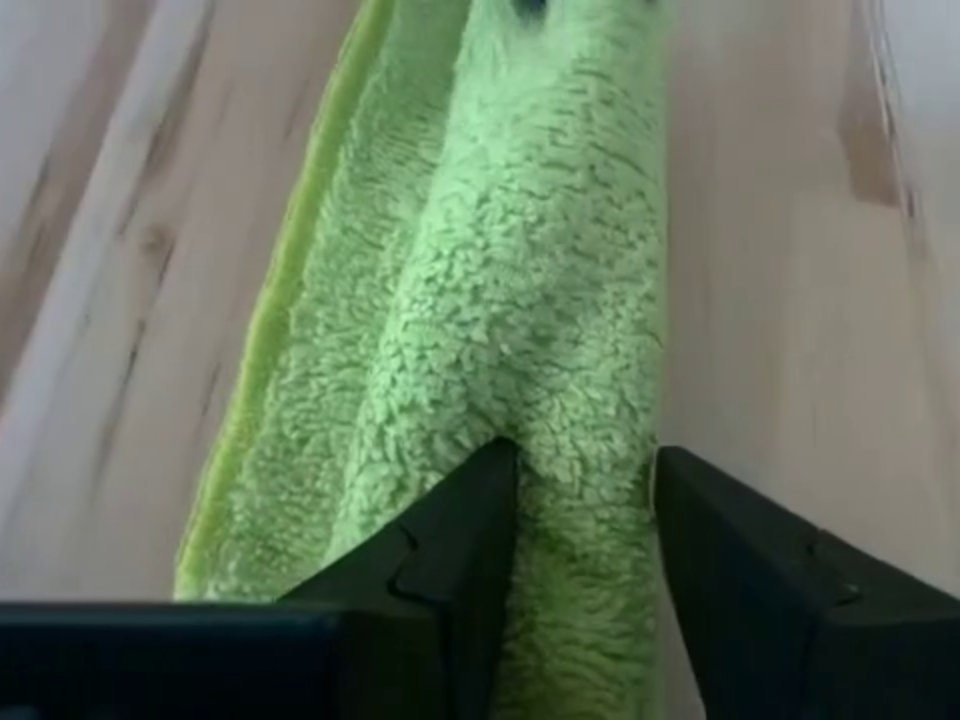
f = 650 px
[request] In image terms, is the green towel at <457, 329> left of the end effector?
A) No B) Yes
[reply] B
